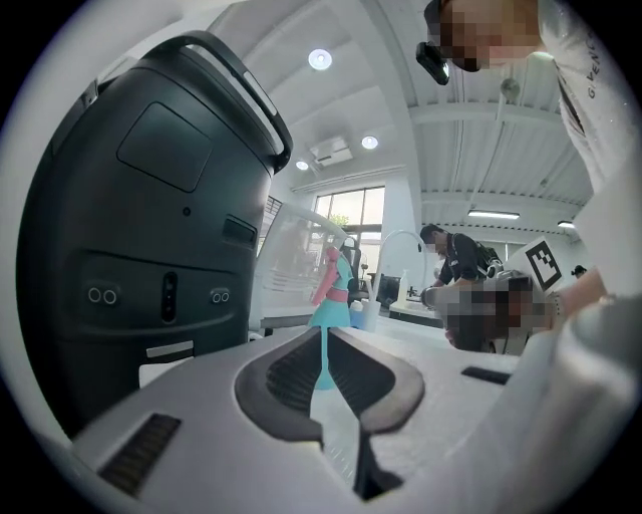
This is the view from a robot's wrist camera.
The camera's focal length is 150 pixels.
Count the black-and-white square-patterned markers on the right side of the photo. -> There is one black-and-white patterned marker.
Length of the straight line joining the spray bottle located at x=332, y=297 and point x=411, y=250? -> It's about 423.0 centimeters.
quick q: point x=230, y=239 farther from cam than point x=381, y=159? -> No.
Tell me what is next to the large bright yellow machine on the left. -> The machine on the left is black, not yellow.
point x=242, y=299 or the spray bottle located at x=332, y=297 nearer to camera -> It looks like the spray bottle located at x=332, y=297 is nearer.
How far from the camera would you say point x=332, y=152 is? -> Depth: 449.8 centimeters.
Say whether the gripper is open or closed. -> Slightly open
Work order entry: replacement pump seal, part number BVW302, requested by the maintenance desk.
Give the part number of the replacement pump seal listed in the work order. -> The part number of the replacement pump seal is BVW302.
